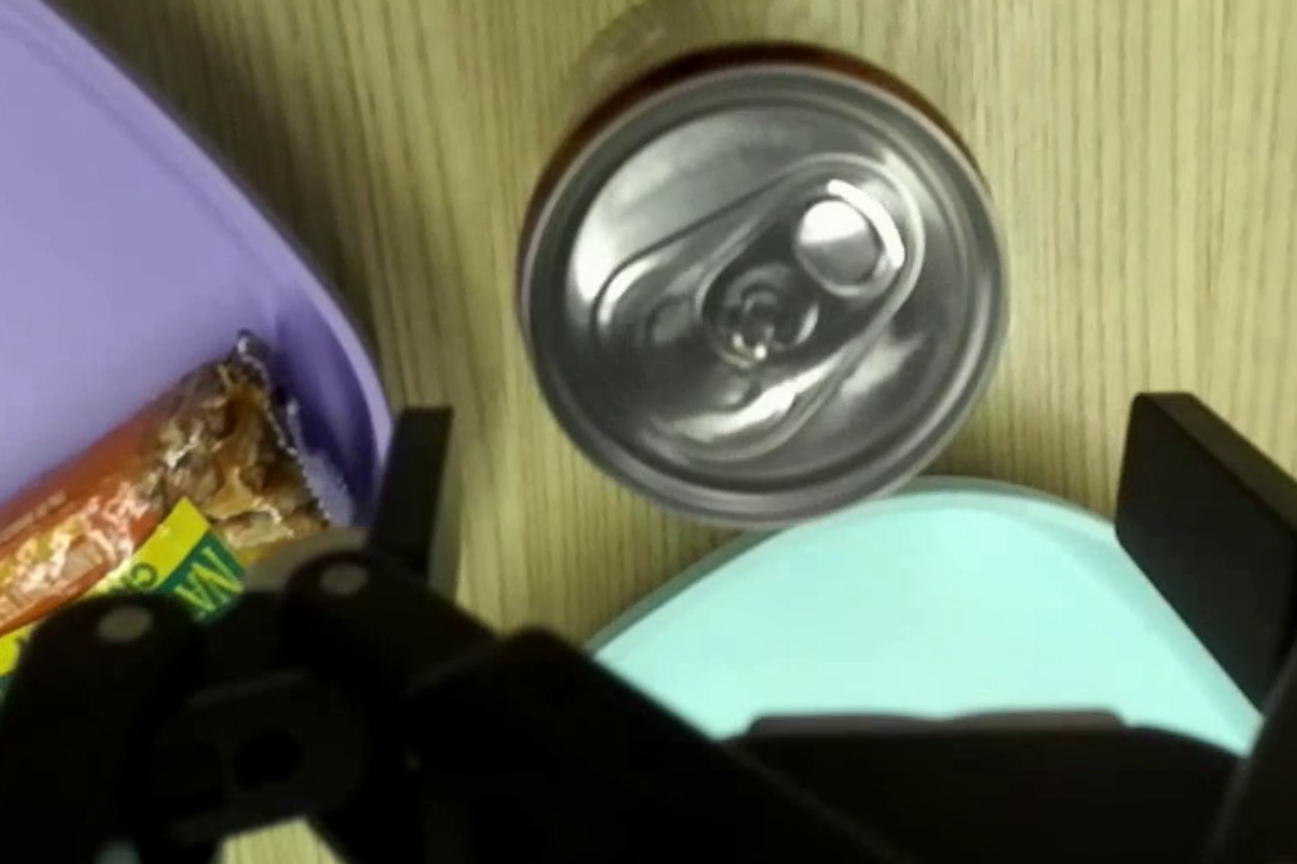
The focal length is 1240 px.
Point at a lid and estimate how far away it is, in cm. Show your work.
Pixel: (761, 309)
Edge pixels: (538, 376), (990, 207)
Size in the image = √((990 − 538)² + (376 − 207)²) = 483 px
True size ≈ 5.3 cm
Depth = focal length × true size ÷ size in the image = 1240 × 5.3 ÷ 483 = 13.6 cm
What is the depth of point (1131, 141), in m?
0.23
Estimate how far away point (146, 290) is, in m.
0.25
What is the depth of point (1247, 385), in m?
0.25
